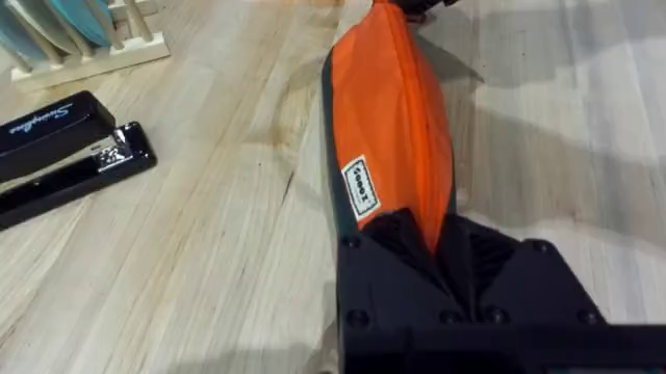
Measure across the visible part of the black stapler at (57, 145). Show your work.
True size ≈ 6.7 cm
Edges: (42, 108), (79, 197)
Size in the image = √((79 − 42)² + (197 − 108)²) = 96 px
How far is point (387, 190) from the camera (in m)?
0.197
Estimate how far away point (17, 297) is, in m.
0.244
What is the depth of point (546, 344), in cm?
10.2
